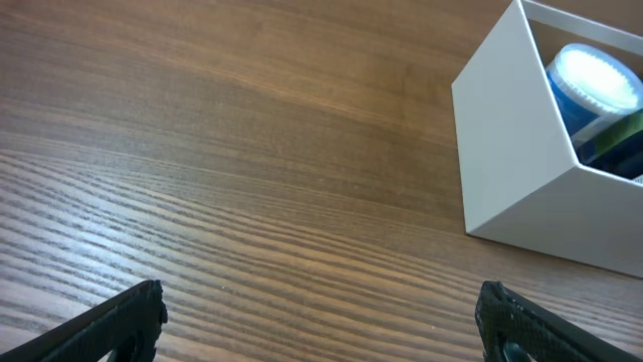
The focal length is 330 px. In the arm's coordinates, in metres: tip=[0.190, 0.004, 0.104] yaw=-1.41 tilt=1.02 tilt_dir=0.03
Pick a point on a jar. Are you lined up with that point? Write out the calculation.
Jar: at (598, 81)
Spot straight below the gripper: (277, 340)
Offset right in the image ≈ 0.247 m
Offset up in the image ≈ 0.196 m
Image right, in the arm's axes = (cos(yaw), sin(yaw)) = (cos(-1.41), sin(-1.41)) = (0.160, -0.987)
Image up, in the arm's axes = (-sin(yaw), cos(yaw)) = (0.987, 0.160)
Move = offset right × image right + offset up × image up = 0.247 × (0.160, -0.987) + 0.196 × (0.987, 0.160) = (0.233, -0.212) m
Target = tip + move = (0.190, 0.004) + (0.233, -0.212) = (0.423, -0.208) m
Distance to move = √(0.233² + (-0.212)²) = 0.315 m
Lined up (within 0.02 m)? 0.315 ≥ 0.02, so no
